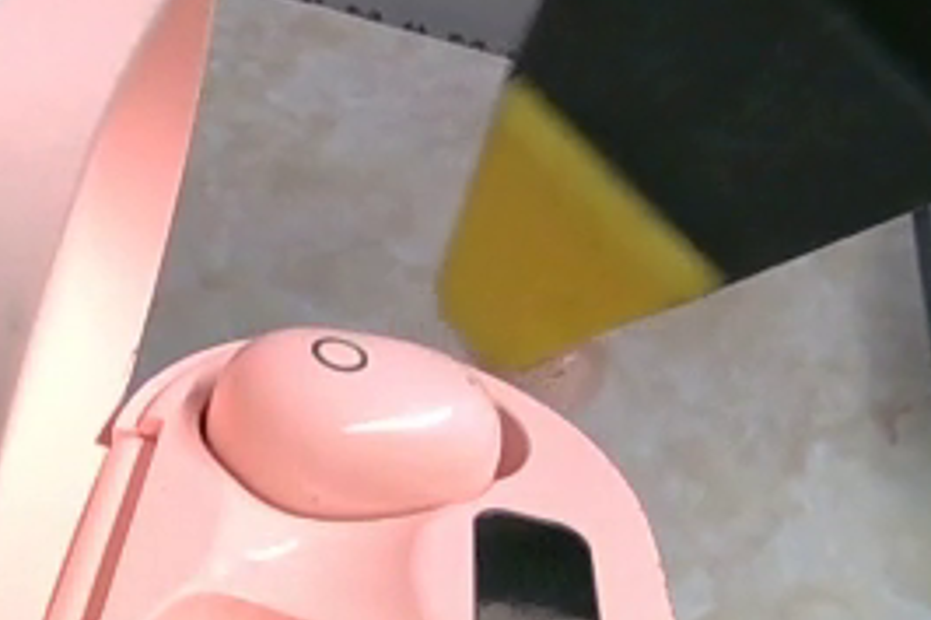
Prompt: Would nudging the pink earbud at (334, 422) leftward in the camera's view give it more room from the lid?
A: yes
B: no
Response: B

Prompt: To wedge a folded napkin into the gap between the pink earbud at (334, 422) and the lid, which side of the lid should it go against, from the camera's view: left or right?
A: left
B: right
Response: B

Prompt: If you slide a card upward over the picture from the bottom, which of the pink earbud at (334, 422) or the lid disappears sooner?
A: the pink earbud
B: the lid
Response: A

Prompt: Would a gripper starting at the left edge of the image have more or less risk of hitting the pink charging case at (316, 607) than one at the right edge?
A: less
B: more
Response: B

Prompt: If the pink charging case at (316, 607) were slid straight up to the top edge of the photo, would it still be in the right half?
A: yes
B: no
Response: B

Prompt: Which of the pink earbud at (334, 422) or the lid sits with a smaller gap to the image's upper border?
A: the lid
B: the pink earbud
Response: A

